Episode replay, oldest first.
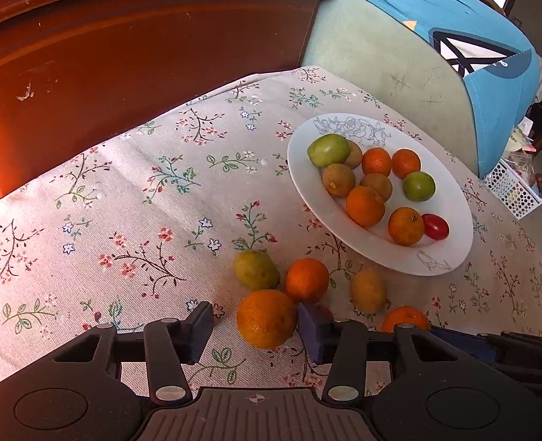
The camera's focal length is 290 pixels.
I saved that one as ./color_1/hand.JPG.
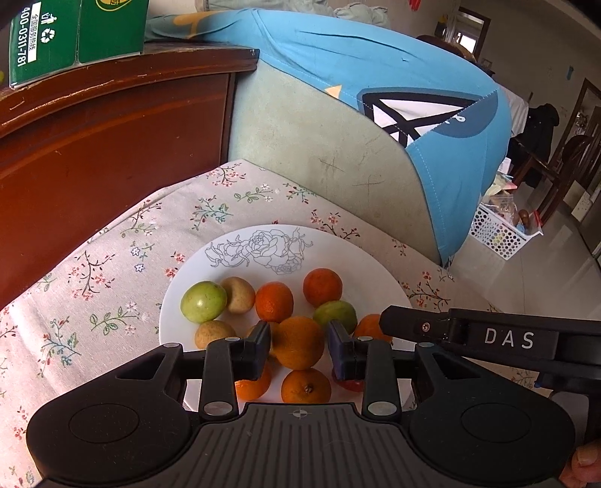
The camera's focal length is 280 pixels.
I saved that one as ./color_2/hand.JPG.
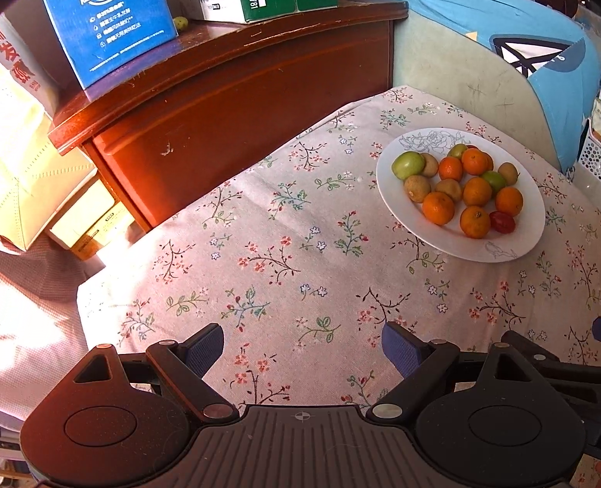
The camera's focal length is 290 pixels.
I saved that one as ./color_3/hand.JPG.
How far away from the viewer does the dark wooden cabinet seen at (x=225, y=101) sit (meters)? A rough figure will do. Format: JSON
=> {"answer_m": 0.28}
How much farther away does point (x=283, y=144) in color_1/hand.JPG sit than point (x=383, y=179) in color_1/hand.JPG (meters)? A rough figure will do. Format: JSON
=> {"answer_m": 0.05}
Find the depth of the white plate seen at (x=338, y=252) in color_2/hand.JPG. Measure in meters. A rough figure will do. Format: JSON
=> {"answer_m": 0.27}
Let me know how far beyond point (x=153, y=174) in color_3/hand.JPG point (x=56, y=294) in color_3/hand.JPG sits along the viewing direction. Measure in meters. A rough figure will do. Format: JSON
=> {"answer_m": 0.05}
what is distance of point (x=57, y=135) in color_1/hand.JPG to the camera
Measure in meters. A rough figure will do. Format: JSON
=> {"answer_m": 0.20}
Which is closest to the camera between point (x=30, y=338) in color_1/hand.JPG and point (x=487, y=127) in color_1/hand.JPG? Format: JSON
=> {"answer": "point (x=30, y=338) in color_1/hand.JPG"}
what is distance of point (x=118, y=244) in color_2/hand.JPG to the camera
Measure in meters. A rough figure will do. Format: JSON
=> {"answer_m": 0.23}
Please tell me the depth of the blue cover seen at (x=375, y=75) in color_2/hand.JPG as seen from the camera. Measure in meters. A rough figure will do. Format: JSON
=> {"answer_m": 0.22}
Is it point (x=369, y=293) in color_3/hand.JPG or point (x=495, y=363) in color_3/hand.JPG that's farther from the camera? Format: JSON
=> {"answer": "point (x=369, y=293) in color_3/hand.JPG"}
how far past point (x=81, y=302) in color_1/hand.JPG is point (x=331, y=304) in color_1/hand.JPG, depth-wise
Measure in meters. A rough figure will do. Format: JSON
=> {"answer_m": 0.04}
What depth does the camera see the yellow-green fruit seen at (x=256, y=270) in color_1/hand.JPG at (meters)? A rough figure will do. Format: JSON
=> {"answer_m": 0.17}
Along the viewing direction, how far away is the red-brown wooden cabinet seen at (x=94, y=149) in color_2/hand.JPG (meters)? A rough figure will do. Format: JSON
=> {"answer_m": 0.19}
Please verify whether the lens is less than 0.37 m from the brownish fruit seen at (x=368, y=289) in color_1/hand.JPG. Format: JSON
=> {"answer": true}
